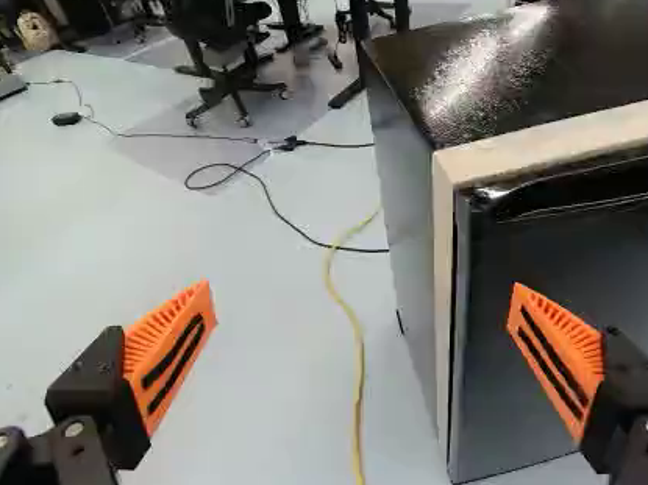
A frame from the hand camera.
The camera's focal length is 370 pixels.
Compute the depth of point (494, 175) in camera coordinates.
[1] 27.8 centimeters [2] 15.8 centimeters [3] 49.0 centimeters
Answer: [1]
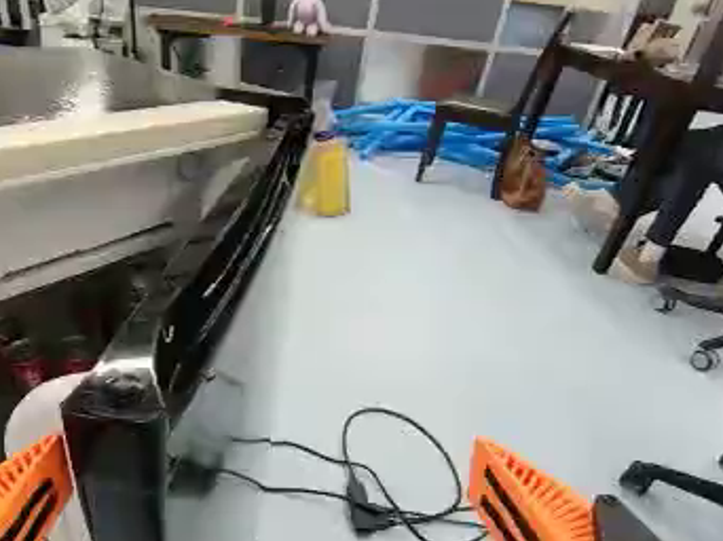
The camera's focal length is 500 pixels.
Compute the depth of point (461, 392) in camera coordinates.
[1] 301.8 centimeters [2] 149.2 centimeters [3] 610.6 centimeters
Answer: [2]
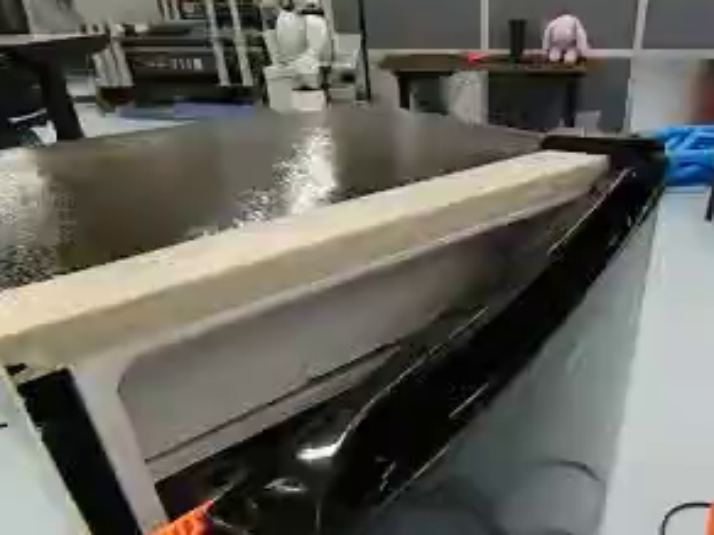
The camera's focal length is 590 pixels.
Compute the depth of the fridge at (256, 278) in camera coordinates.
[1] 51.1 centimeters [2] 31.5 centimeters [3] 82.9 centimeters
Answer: [2]
